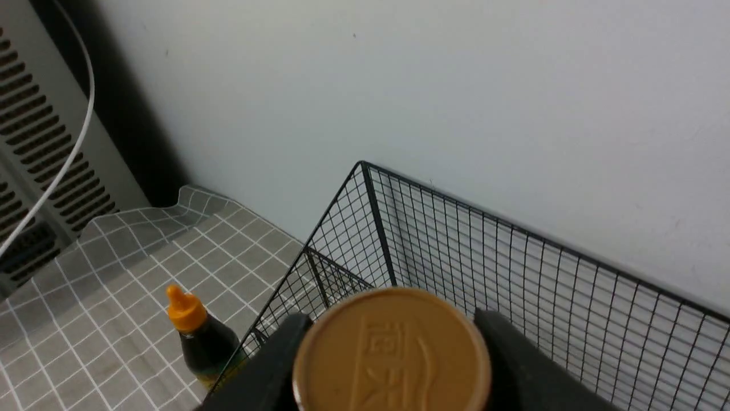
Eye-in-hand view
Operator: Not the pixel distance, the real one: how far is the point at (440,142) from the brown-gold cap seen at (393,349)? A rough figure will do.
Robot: approx. 339mm
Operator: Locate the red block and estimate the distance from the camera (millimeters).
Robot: There isn't a red block in this view.
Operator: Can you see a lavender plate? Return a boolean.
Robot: false
